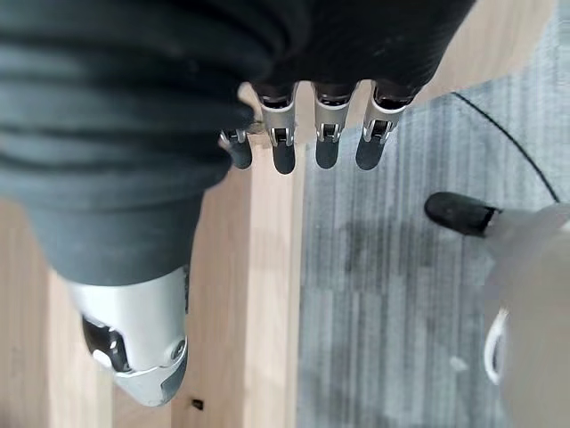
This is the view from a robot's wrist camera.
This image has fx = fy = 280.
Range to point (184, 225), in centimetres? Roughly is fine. I'd say 6 cm.
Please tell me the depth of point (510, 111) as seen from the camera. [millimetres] 507 mm from the camera.
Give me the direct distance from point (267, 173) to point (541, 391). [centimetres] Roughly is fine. Somewhere around 56 cm.
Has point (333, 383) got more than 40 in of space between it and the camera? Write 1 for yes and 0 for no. 0
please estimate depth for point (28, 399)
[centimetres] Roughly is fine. Its depth is about 38 cm.
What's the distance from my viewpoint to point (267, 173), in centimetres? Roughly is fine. I'd say 65 cm.
